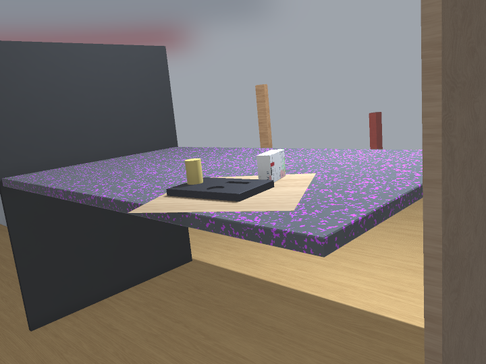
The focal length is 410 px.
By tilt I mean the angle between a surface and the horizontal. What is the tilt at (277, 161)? 90 degrees
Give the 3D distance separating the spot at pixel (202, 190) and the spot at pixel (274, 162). 196 mm
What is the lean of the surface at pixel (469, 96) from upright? 0 degrees
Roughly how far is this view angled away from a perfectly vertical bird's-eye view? 79 degrees
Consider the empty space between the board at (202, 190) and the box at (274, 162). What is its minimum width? 23 mm
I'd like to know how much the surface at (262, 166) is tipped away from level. 90 degrees
